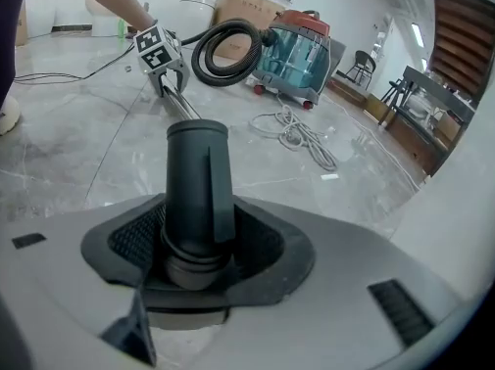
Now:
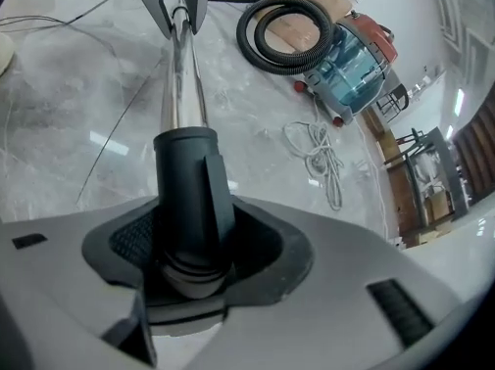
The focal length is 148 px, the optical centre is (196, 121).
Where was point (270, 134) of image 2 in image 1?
[237, 128]
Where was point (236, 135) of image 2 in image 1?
hidden
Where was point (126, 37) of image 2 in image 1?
[106, 90]
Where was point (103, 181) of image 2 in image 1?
[105, 180]
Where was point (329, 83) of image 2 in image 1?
[283, 77]
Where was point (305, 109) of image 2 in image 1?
[269, 104]
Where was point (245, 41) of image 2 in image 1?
[199, 70]
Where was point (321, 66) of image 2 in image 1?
[268, 66]
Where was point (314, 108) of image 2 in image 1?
[278, 101]
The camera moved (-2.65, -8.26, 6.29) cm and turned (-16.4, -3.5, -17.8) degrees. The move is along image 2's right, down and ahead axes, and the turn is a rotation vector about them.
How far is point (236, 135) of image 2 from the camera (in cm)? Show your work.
In image 1: hidden, so can't triangulate
Depth ≈ 26.6 cm
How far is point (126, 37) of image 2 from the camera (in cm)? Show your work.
In image 1: (106, 90)
Lens distortion: too large to triangulate
Depth ≈ 30.2 cm
